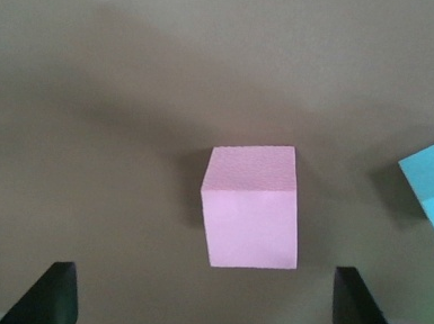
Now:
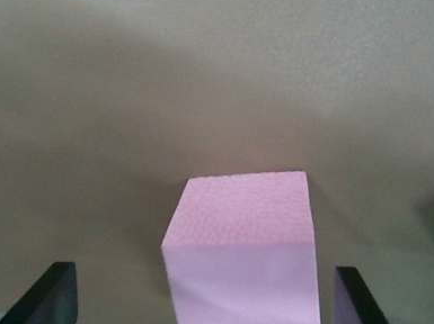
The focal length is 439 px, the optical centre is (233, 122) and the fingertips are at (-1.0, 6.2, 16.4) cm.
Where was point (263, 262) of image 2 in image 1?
[263, 205]
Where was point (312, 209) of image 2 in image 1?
[297, 172]
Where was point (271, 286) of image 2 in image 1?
[268, 221]
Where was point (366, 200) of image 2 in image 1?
[335, 167]
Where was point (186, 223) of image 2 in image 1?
[215, 177]
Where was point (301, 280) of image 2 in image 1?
[287, 217]
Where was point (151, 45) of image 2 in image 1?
[193, 55]
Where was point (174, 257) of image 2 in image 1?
[207, 198]
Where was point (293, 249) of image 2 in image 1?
[283, 198]
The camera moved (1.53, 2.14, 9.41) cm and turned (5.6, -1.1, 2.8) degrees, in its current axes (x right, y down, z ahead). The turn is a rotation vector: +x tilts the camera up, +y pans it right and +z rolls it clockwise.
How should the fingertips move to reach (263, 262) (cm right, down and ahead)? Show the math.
Same point in image 1: (263, 205)
Lens distortion: small, but the shift is too small to rely on once the turn is undone
Estimated depth ~ 16.7 cm
Right of the camera = (x - centre x) * depth / focal length = (263 - 233) * 16.7 / 439 = 1.1 cm
Down from the camera = (y - centre y) * depth / focal length = (262 - 122) * 16.7 / 439 = 5.3 cm
Offset = (right, down, depth) - fingertips = (1.1, 5.3, 16.7) - (-1.0, 6.2, 16.4) = (2.1, -0.9, 0.3) cm
Between the fingers? maybe
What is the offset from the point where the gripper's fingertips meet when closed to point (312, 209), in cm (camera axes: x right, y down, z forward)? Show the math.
Same point in image 1: (297, 172)
Lens distortion: small
Without the rotation = (297, 172) rotated by (-5.6, 1.1, -2.8) degrees = (310, 213)
Disparity in y = 213 - 209 = 4 px, too small to triangulate
Estimated depth ~ 23.2 cm
Right of the camera = (x - centre x) * depth / focal length = (312 - 233) * 23.2 / 439 = 4.2 cm
Down from the camera = (y - centre y) * depth / focal length = (209 - 122) * 23.2 / 439 = 4.6 cm
Offset = (right, down, depth) - fingertips = (4.2, 4.6, 23.2) - (-1.0, 6.2, 16.4) = (5.2, -1.6, 6.8) cm
Between the fingers? no
